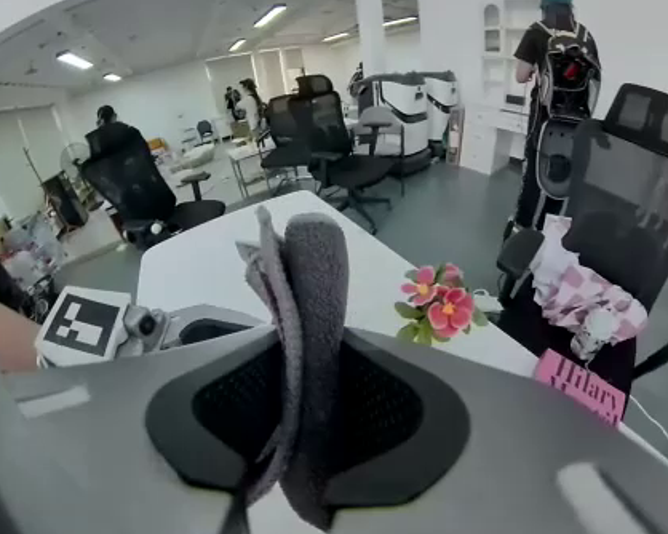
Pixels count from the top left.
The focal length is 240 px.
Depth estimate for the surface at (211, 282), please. approximately 0.53 metres
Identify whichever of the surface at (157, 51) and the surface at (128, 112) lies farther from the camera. the surface at (128, 112)
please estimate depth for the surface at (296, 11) approximately 2.83 metres
